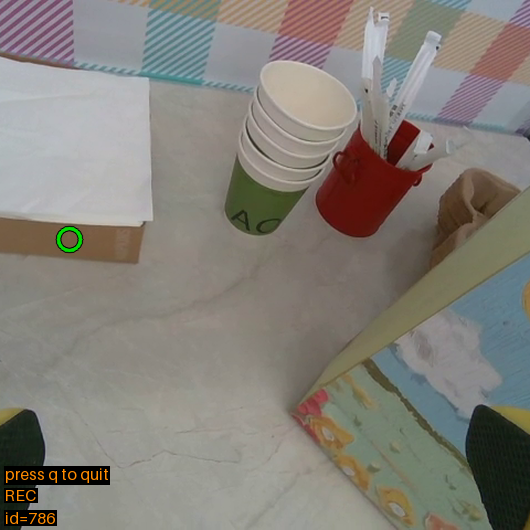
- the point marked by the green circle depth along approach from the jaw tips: 0.283 m
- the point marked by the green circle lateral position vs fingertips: Left: 0.159 m
